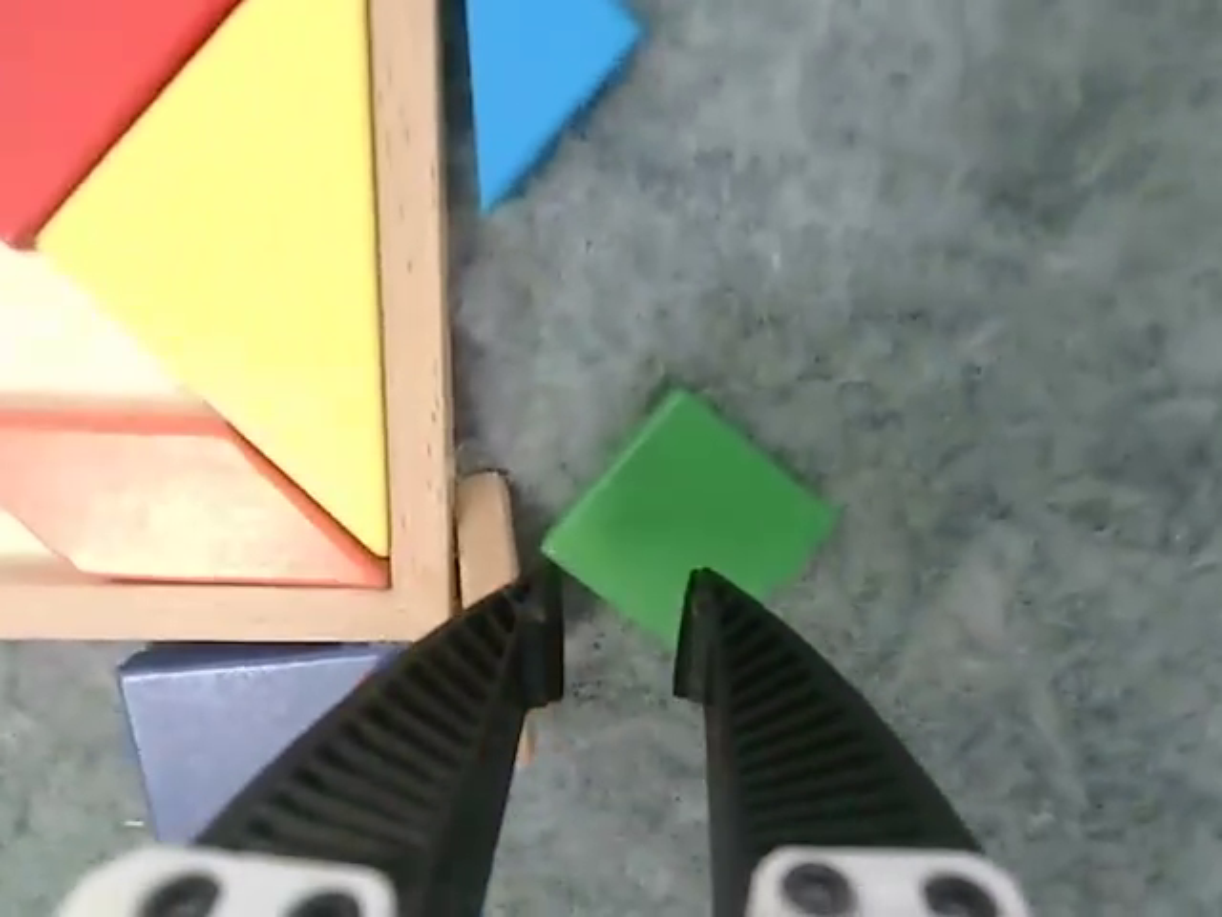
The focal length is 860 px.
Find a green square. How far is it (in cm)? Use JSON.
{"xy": [692, 501], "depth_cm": 14.0}
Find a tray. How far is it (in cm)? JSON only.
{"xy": [411, 287], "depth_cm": 12.9}
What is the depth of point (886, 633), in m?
0.153
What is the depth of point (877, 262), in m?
0.138
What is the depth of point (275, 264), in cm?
12.8
